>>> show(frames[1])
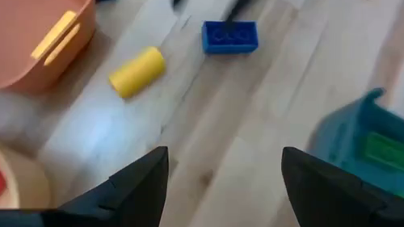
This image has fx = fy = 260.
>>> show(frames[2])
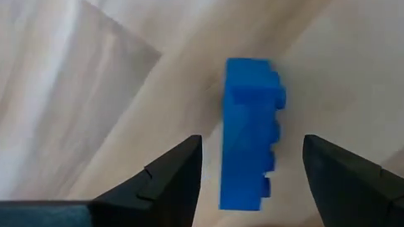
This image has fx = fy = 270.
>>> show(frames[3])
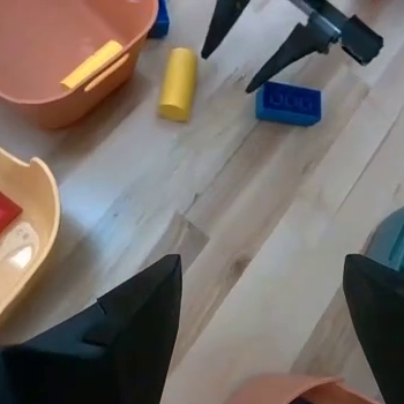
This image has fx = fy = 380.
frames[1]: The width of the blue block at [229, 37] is 1.4 inches.
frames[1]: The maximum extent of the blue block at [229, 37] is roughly 2.7 inches.
